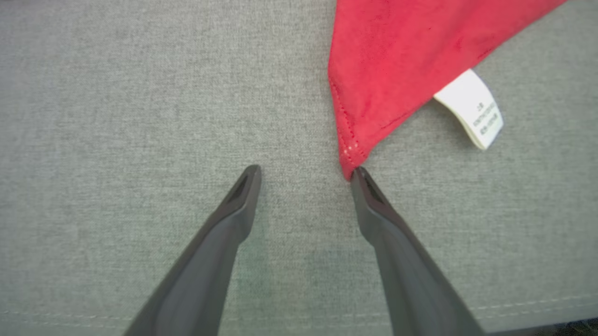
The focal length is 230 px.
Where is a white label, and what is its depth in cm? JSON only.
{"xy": [471, 110], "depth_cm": 9.8}
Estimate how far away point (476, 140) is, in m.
0.098
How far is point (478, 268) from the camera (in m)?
0.098
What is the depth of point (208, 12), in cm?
12.6
